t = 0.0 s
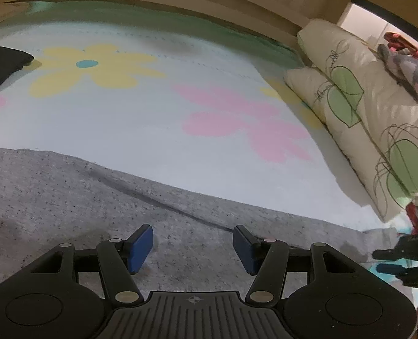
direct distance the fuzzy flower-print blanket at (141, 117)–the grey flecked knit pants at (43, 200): 19 centimetres
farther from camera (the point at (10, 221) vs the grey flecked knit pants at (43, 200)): The grey flecked knit pants at (43, 200)
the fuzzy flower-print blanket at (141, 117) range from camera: 33 centimetres
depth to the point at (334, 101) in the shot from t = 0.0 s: 50 centimetres
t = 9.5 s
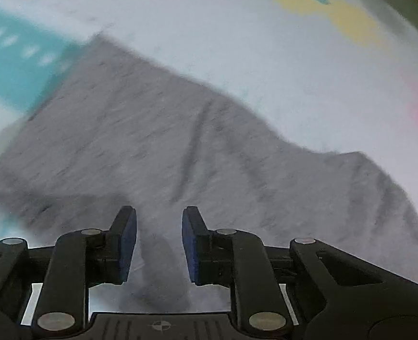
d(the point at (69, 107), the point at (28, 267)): 21 centimetres
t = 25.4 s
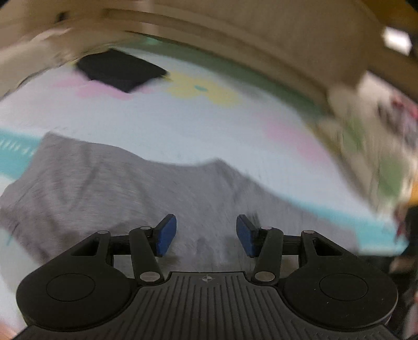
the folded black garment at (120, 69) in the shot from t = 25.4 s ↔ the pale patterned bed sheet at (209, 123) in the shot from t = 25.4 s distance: 32 centimetres
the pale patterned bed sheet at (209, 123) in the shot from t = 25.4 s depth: 45 centimetres
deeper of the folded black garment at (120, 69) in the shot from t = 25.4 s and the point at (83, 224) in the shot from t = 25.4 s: The folded black garment at (120, 69) in the shot from t = 25.4 s
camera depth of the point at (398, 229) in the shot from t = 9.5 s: 36 centimetres
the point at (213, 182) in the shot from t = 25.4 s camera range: 29 centimetres
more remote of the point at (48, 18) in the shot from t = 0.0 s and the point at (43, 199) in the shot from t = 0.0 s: The point at (48, 18) in the shot from t = 0.0 s
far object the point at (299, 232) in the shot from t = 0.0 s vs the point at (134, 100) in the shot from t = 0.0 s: The point at (134, 100) in the shot from t = 0.0 s
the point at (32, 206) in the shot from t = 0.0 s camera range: 17 centimetres
